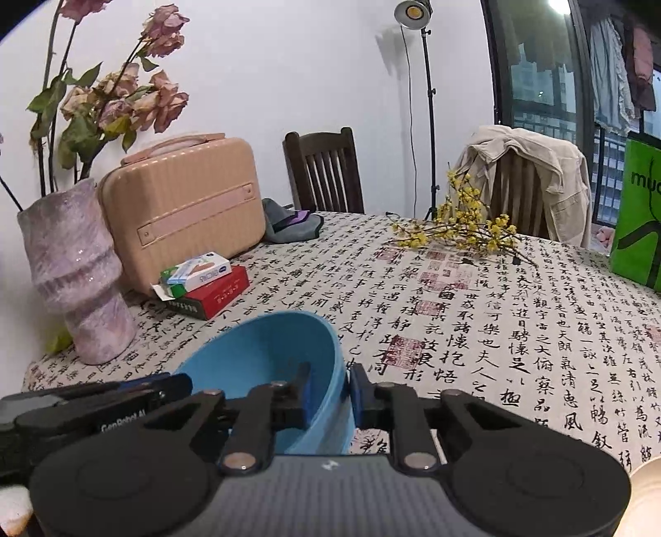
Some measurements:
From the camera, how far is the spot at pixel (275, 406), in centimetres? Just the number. 9.0
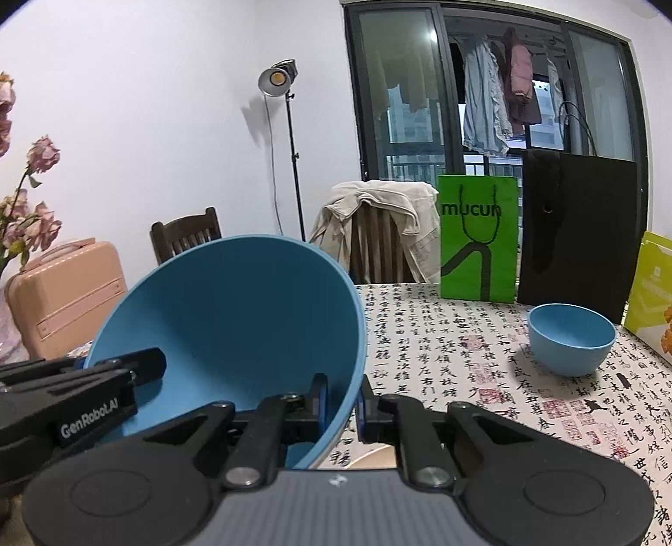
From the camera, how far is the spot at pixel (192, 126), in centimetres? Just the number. 126.6
